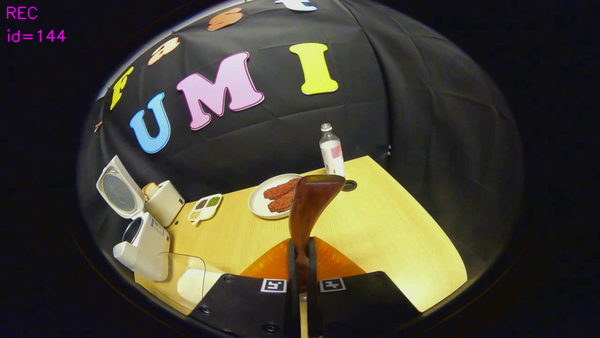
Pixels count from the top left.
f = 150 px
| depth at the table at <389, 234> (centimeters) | 23 |
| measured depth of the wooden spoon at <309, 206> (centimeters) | 10 |
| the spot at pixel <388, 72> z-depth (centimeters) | 45 |
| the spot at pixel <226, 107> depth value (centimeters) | 49 |
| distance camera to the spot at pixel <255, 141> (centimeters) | 58 |
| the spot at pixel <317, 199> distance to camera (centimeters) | 10 |
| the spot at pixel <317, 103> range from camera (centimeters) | 53 |
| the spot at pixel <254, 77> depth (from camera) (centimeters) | 45 |
